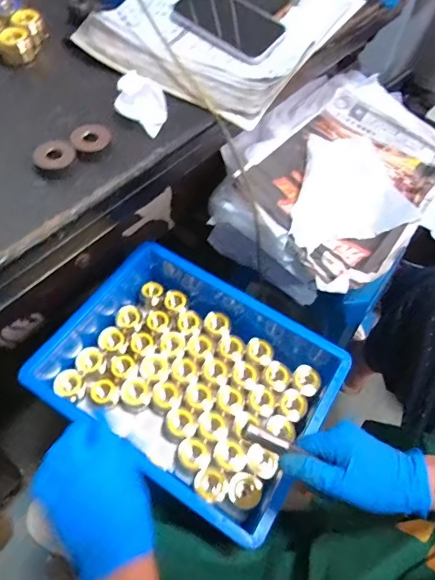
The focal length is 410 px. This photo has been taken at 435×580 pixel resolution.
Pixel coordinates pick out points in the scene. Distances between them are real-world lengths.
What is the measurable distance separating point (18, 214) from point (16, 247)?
38 millimetres

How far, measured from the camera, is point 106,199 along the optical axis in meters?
0.415

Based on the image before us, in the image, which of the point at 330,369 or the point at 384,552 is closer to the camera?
the point at 384,552

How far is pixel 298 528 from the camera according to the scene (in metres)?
0.544

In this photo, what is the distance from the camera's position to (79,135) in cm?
42.7

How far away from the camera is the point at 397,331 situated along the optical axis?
617mm

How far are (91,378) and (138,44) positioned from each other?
1.460 ft

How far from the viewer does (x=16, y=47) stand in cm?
49.6

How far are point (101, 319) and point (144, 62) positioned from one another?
0.360 m

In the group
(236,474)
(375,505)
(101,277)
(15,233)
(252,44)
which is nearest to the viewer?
(375,505)

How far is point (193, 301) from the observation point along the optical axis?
66.8 cm

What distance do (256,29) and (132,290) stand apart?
409mm

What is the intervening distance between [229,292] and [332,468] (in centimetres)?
28.5

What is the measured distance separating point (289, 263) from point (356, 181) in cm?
21.1

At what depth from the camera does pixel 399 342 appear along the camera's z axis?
61.8 cm

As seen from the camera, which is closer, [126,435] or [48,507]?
[48,507]

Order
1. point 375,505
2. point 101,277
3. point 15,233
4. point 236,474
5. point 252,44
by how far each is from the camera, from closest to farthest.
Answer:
point 375,505
point 15,233
point 236,474
point 252,44
point 101,277

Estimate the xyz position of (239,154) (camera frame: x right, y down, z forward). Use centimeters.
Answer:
(3.4, -20.7, 63.1)

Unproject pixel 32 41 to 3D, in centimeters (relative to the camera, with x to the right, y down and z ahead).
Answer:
(-23.0, -30.9, 51.3)

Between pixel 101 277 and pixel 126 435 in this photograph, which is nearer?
pixel 126 435

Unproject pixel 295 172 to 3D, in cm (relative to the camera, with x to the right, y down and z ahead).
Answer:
(12.3, -18.6, 65.4)

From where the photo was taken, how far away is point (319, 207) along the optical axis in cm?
66.0

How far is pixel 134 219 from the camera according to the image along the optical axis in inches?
24.31
